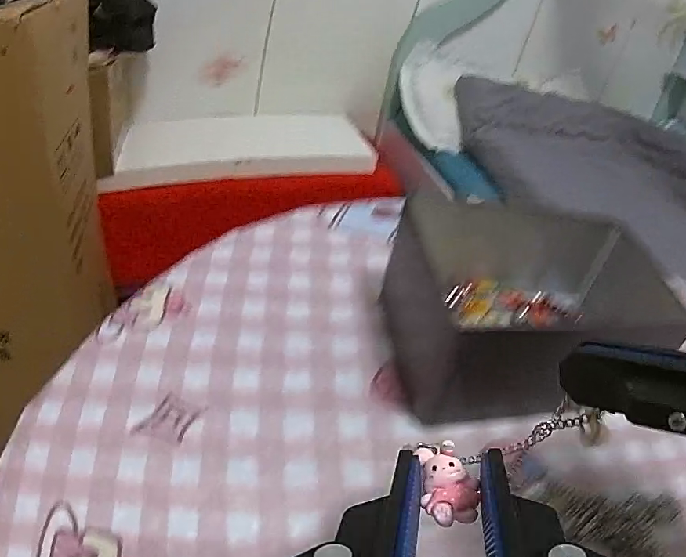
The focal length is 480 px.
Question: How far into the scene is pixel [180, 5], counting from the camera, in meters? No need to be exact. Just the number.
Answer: 1.06

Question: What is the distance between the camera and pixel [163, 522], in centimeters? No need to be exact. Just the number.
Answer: 16

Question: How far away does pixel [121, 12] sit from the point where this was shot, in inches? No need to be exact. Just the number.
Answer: 32

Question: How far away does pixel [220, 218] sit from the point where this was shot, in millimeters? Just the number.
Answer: 1092

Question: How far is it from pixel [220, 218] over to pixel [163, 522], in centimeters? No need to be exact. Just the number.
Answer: 98

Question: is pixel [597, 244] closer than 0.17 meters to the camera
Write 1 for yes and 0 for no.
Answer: 0

